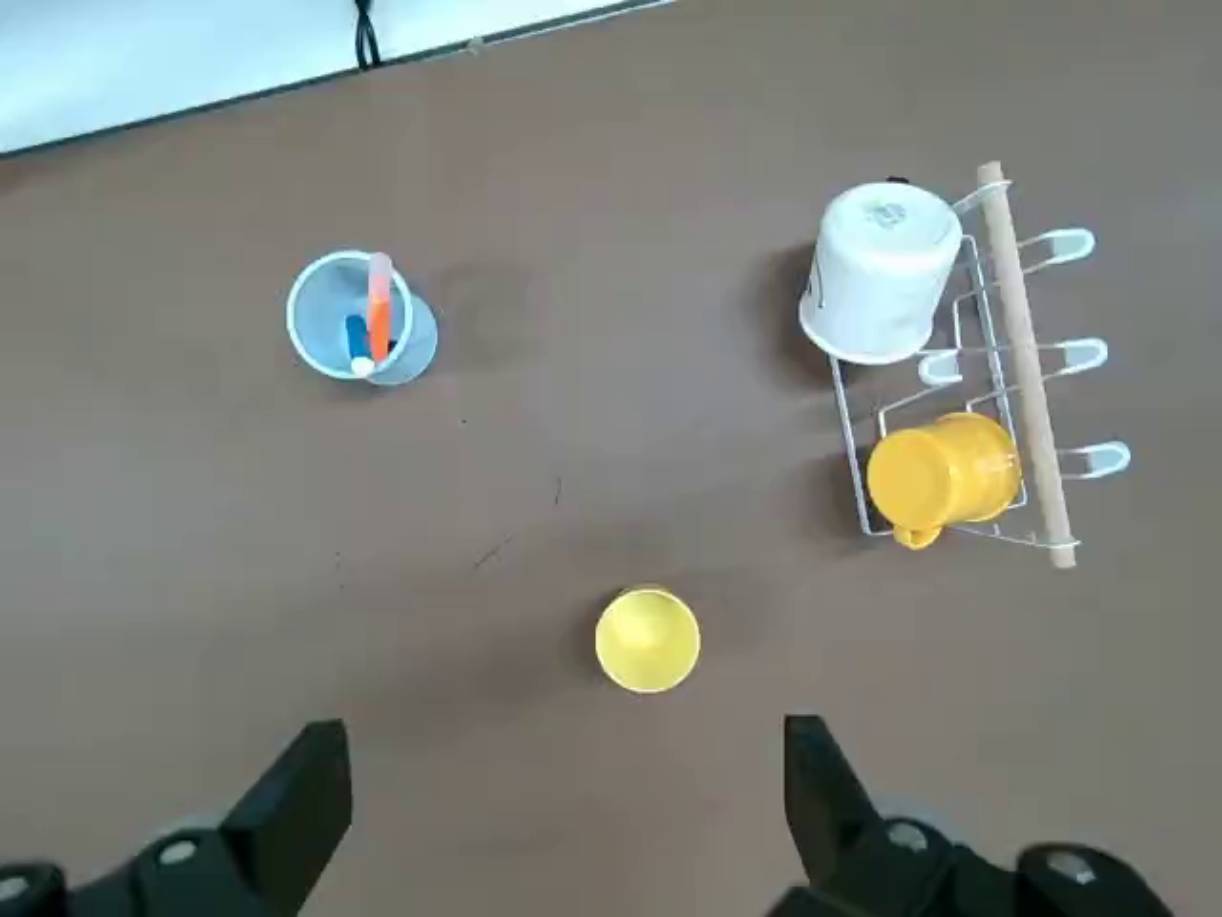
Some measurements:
The yellow cup at 650,639 lies at roughly 22.8 inches from the camera.
The yellow cup at 650,639 is roughly 3.1 inches across.
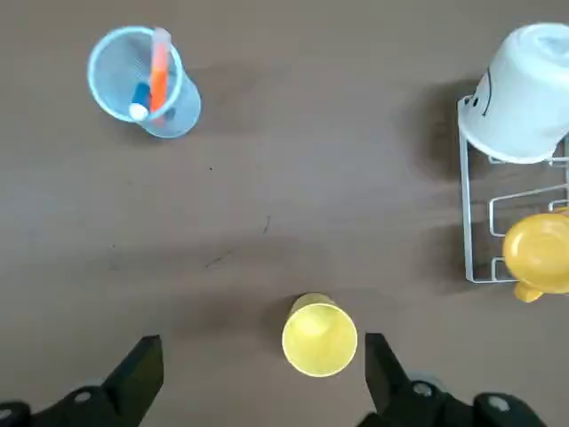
The yellow IKEA cup at 319,336 lies at roughly 15.6 inches from the camera.
The yellow IKEA cup at 319,336 is roughly 3.2 inches across.
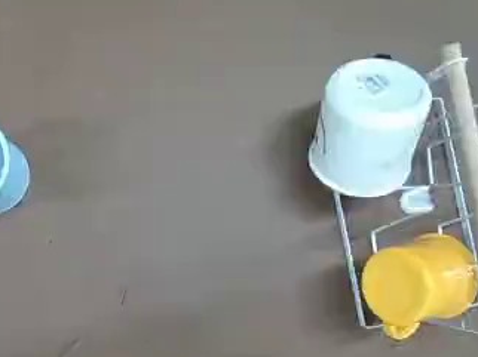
The orange mug at 420,280 lies at roughly 18.0 inches from the camera.
The white mug at 370,126 is roughly 3.4 inches across.
